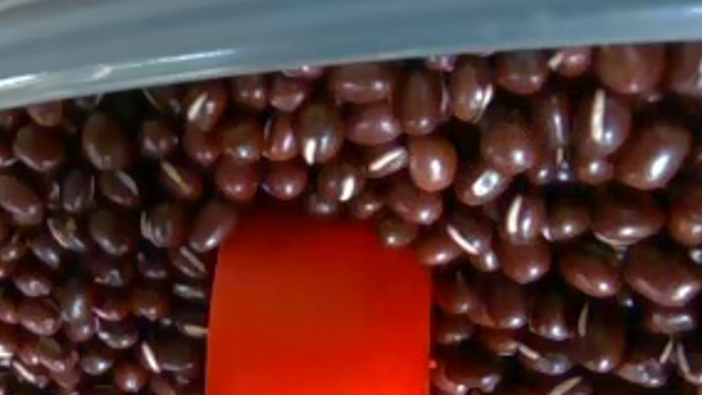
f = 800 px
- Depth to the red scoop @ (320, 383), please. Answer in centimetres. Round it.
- About 10 centimetres.
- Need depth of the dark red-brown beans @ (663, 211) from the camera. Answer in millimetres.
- It's about 95 millimetres away.
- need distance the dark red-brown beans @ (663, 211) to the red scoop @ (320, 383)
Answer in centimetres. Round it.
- The distance is about 4 centimetres.
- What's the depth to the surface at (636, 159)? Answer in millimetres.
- 90 millimetres from the camera.
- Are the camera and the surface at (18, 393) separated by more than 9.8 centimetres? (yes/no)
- yes
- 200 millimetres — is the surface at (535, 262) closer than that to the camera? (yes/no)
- yes
